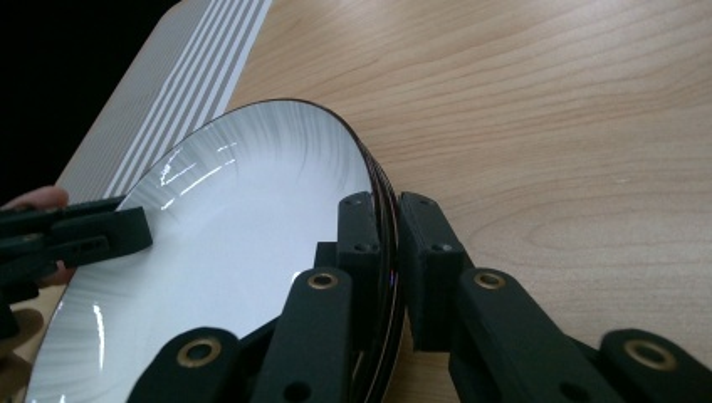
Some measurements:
The range from the camera to the spot at pixel (533, 316) is 6.0 cm.
The range from the camera to the spot at pixel (711, 183) is 11.1 cm.
The range from the camera to the spot at pixel (299, 170) is 17.2 cm.
The range from the camera to the spot at pixel (162, 277) is 19.1 cm.
The range from the camera to the spot at pixel (157, 308) is 18.4 cm.
